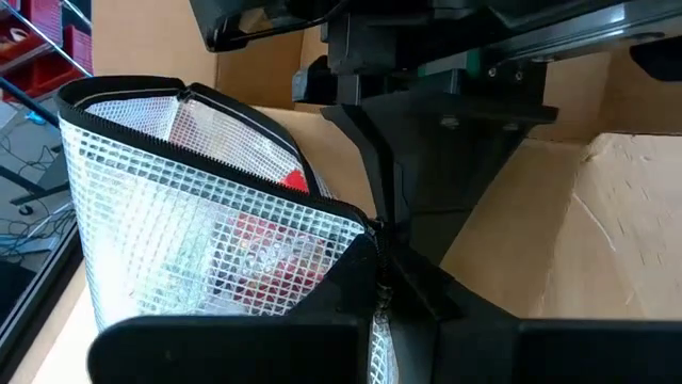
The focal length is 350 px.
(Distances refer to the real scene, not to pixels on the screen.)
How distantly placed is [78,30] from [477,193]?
3992 millimetres

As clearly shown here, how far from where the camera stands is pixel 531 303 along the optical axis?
6.90 inches

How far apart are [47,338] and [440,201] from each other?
37.5cm

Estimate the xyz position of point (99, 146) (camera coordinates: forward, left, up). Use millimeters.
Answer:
(103, 74, 15)

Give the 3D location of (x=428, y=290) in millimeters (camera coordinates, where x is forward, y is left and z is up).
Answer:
(70, -17, -19)

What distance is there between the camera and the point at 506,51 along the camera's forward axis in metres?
0.10

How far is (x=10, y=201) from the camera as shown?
2432 millimetres

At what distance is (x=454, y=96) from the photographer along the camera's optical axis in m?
0.10

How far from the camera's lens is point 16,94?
225.6 cm

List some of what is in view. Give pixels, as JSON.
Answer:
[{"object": "clear mesh pouch", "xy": [204, 228]}]

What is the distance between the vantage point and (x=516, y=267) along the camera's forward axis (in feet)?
0.62

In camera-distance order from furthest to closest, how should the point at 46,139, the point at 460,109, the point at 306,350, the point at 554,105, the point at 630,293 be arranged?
the point at 46,139 → the point at 554,105 → the point at 630,293 → the point at 460,109 → the point at 306,350

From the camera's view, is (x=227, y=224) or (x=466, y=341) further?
(x=227, y=224)

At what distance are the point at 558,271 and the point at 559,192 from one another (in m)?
0.05

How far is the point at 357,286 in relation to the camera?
2.83 inches

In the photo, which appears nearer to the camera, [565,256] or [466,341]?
[466,341]

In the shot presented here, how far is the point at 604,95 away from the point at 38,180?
3140 millimetres

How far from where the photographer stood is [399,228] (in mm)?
134
